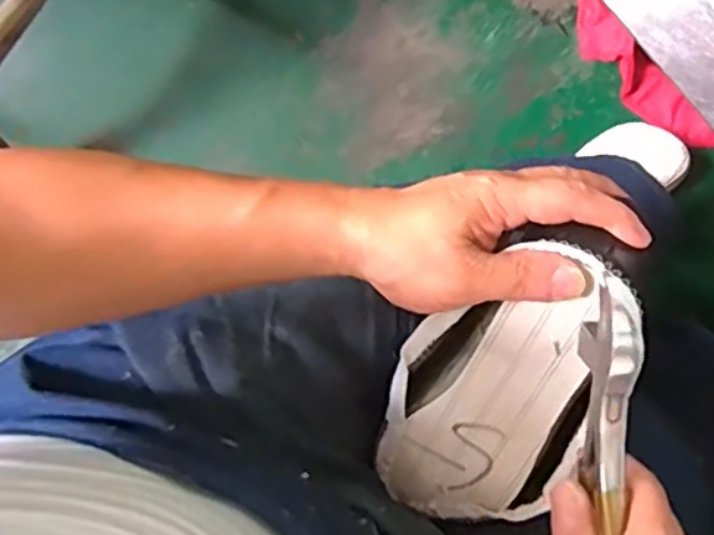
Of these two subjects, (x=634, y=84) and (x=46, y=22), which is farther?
(x=46, y=22)

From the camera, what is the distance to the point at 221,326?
0.469 metres

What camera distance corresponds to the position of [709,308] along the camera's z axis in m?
1.015

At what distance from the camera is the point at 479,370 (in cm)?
42.0

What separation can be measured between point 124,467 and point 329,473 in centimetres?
11.6

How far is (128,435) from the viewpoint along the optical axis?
416mm

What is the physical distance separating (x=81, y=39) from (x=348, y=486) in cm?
89.5

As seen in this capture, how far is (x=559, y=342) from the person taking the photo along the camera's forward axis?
385mm

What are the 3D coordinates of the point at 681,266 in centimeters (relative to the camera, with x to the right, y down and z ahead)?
(45.2, 0.1, 101.8)

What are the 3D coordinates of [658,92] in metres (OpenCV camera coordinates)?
(0.414, -0.239, 0.978)

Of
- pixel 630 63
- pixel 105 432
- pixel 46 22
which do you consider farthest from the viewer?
pixel 46 22

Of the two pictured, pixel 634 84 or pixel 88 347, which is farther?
pixel 634 84

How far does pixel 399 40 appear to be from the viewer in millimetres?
1047

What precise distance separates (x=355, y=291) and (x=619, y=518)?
20.6cm

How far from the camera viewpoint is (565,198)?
0.361 m

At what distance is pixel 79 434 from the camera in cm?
42.3

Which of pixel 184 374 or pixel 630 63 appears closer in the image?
pixel 184 374

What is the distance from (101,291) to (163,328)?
0.294ft

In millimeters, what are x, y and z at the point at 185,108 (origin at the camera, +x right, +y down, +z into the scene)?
(-238, -226, 1082)

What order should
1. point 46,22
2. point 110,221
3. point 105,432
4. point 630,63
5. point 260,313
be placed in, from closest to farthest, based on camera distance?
point 110,221 → point 105,432 → point 260,313 → point 630,63 → point 46,22

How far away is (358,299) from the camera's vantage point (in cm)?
47.9

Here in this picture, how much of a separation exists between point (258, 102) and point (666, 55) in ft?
2.555

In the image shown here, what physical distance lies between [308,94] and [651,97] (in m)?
0.480
